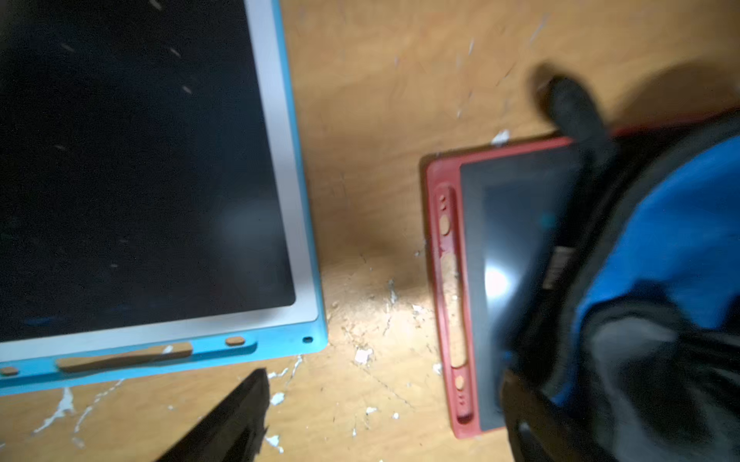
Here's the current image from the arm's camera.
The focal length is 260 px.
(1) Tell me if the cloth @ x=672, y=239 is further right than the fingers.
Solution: yes
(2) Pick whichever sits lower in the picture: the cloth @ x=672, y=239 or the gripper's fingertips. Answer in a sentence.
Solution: The gripper's fingertips are lower in the picture.
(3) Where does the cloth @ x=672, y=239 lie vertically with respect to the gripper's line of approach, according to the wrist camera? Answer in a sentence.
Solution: To line the gripper up with the cloth @ x=672, y=239 in its own frame, it must move 30 mm up.
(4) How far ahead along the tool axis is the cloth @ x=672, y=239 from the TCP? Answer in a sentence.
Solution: The axial distance from the jaws to the cloth @ x=672, y=239 is 46 mm.
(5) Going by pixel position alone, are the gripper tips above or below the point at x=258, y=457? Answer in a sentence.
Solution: The gripper tips appear above the point at x=258, y=457 in the photo.
